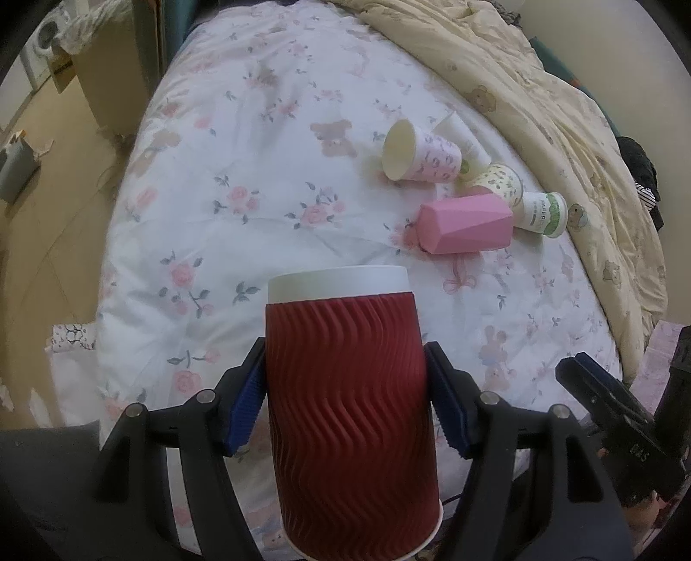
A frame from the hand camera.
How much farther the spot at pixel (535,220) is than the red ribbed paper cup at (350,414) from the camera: 21.6 cm.
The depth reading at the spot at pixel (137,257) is 15.8 cm.
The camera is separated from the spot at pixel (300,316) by 9.0 cm.
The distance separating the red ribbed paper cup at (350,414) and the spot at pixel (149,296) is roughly 17.2 cm.
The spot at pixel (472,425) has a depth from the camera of 6.5 cm.
